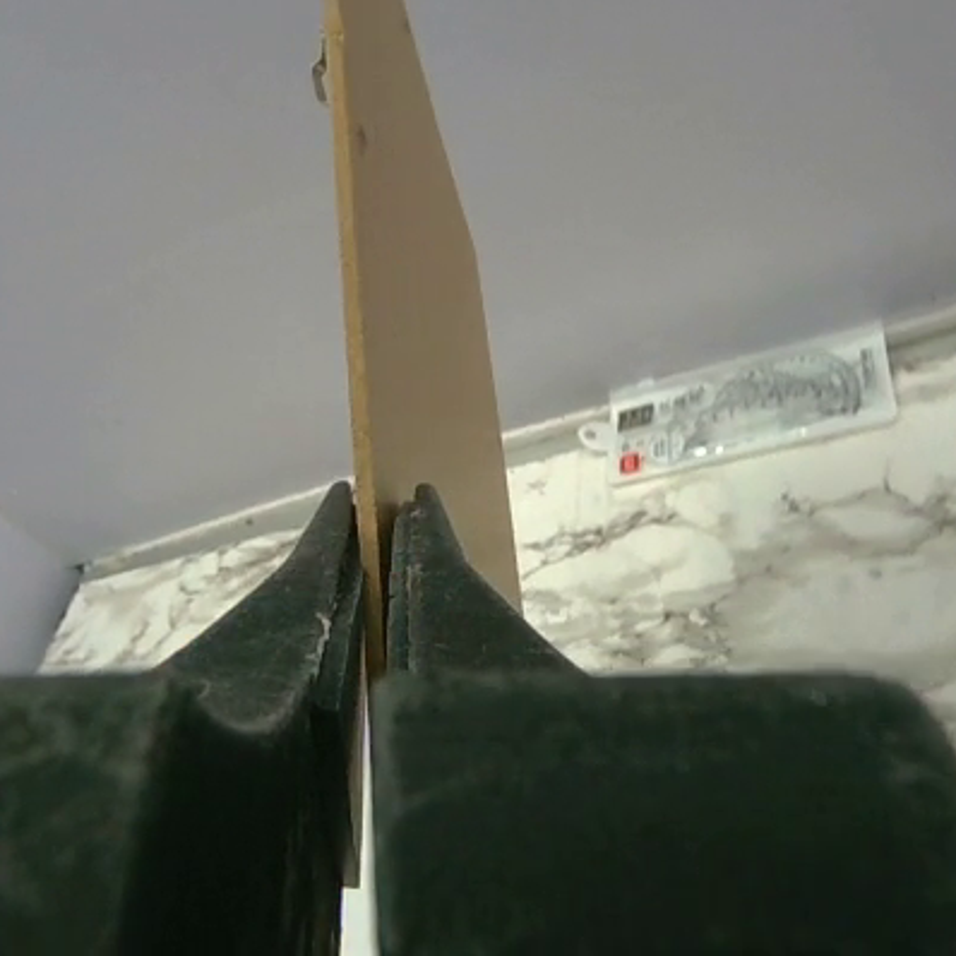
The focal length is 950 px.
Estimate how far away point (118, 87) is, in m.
0.530
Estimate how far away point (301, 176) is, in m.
0.555
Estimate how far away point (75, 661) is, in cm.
79.1
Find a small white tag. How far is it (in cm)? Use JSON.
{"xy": [743, 404], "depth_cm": 57.7}
